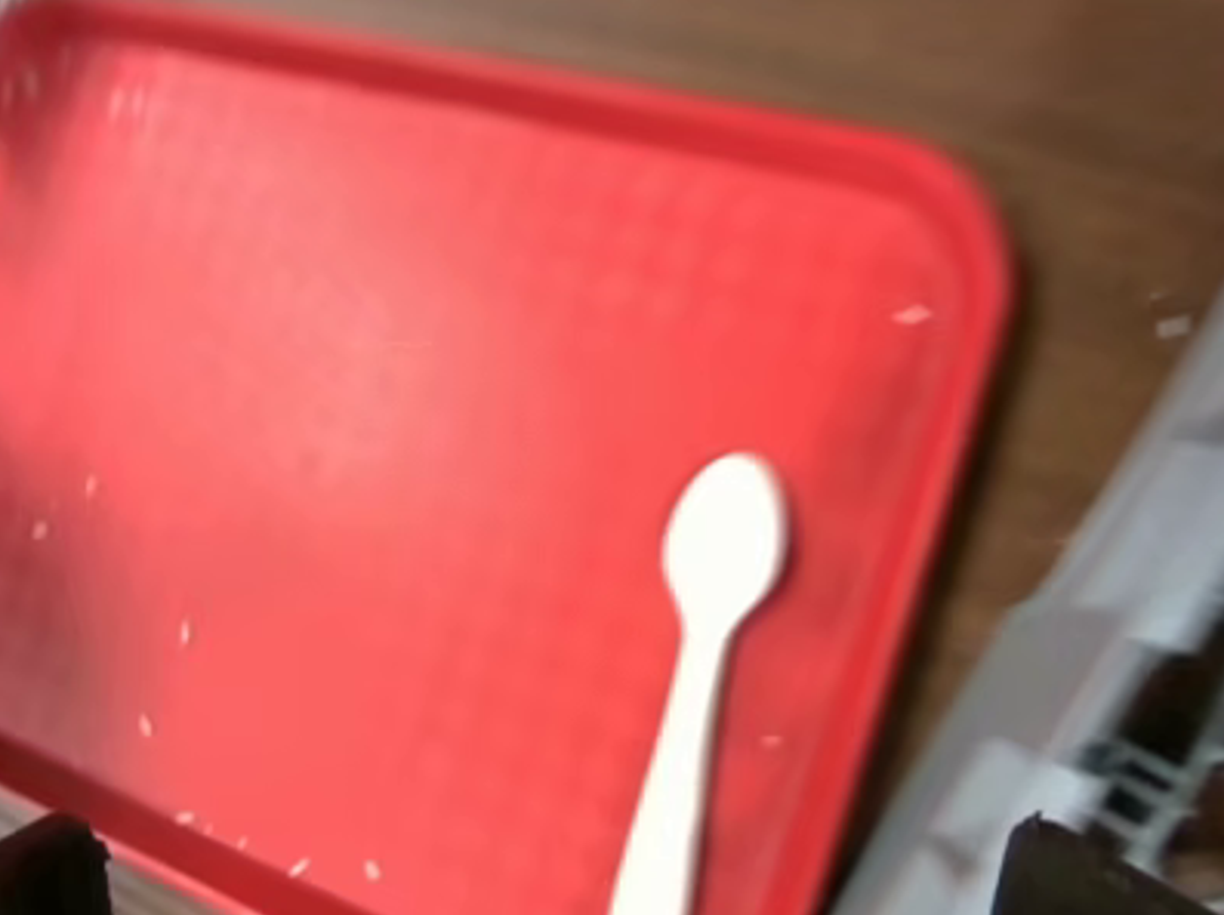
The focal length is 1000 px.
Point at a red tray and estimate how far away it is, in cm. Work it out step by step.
Pixel: (343, 380)
Opposite edges: (242, 906), (518, 69)
Size in the image = sqrt((518 - 242)^2 + (906 - 69)^2) = 881 px
Actual size: about 29.5 cm
Distance from the camera = focal length * actual size / size in the image = 1000 * 29.5 / 881 = 33.5 cm
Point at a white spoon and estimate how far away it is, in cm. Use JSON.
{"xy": [698, 703], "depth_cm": 30.7}
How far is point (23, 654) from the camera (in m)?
0.372
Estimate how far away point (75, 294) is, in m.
0.385
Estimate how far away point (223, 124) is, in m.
0.377
